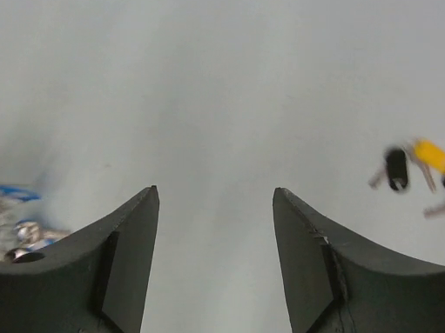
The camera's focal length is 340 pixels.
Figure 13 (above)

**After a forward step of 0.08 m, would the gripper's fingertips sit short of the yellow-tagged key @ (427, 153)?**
yes

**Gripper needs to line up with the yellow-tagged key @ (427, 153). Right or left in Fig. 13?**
right

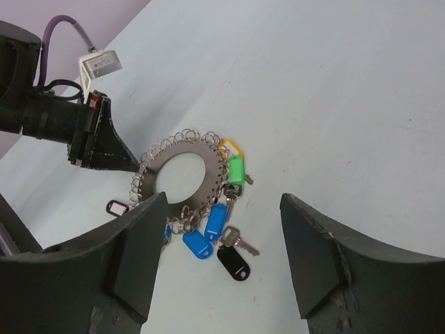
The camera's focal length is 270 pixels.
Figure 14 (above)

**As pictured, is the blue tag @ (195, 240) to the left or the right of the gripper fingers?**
left

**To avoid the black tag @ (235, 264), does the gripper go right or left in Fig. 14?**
left

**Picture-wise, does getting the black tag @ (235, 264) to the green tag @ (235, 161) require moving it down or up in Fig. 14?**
up

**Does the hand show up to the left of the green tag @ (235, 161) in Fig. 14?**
yes

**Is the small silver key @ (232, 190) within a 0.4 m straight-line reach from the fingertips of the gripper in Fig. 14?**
yes

